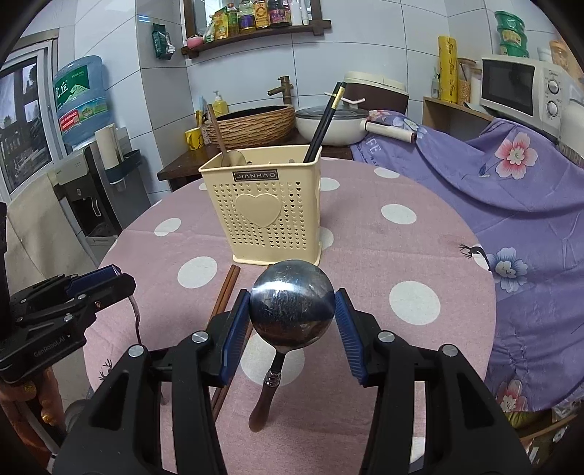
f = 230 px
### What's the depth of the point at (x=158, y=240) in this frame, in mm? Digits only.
411

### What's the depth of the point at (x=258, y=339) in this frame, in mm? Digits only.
235

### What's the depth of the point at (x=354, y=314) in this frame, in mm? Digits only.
94

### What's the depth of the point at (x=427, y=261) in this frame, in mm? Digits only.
293

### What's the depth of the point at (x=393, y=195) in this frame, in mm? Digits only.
451

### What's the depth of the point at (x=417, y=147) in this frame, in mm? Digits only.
608

